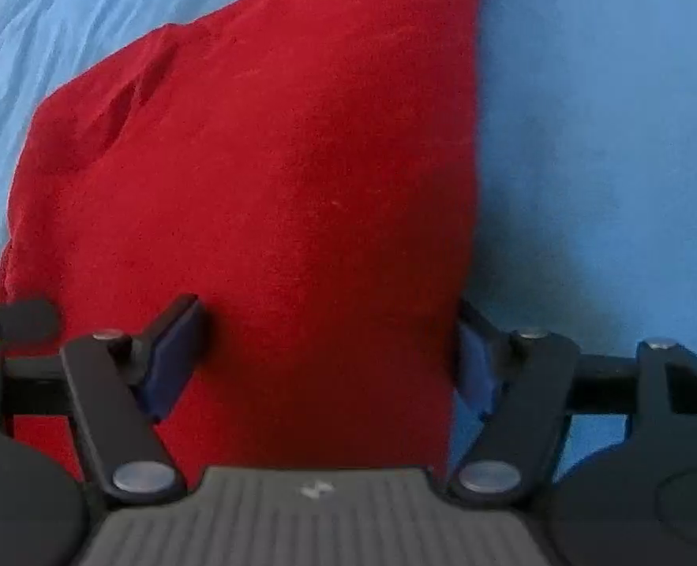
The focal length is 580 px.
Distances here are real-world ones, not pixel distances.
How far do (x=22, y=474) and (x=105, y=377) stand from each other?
27 millimetres

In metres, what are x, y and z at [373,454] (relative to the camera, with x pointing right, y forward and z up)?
(0.005, 0.118, -0.036)

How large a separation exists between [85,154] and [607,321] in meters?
0.204

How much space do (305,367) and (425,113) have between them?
0.228ft

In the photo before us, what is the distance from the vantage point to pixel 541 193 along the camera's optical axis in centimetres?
15.1

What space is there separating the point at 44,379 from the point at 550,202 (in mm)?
125

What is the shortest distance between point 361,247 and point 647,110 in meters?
0.086

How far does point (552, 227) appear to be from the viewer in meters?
0.146

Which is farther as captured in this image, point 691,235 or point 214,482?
point 691,235

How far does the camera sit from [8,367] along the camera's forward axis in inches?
3.26

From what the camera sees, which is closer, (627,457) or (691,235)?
(627,457)

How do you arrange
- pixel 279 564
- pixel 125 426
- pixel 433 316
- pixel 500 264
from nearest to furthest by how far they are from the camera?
1. pixel 279 564
2. pixel 125 426
3. pixel 433 316
4. pixel 500 264

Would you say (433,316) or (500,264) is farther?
(500,264)

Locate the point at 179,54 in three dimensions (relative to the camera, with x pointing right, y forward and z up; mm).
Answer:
(-68, 217, 90)

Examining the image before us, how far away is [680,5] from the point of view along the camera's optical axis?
0.138 metres

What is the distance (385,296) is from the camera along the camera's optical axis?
0.123 meters

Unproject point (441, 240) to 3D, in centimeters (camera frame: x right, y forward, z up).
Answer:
(2.0, 12.7, 0.9)

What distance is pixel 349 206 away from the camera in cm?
12.8

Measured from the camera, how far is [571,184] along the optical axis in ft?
0.480

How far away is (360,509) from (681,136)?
0.126 metres

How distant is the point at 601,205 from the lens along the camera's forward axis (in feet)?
0.459

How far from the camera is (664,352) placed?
0.086 meters

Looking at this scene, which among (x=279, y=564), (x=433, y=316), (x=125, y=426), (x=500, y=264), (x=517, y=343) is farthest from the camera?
(x=500, y=264)
